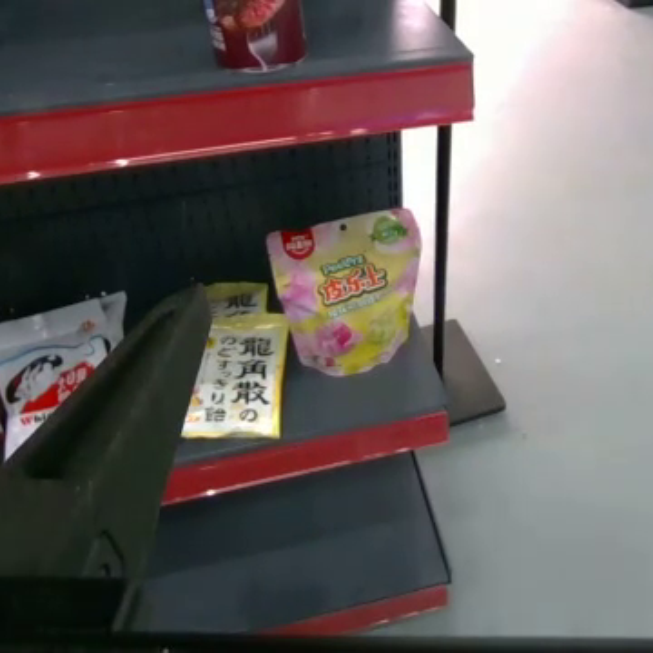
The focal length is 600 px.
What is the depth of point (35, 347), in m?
0.733
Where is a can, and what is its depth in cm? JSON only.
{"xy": [256, 35], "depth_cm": 38.1}
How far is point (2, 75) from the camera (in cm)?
41.1
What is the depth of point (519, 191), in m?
1.919
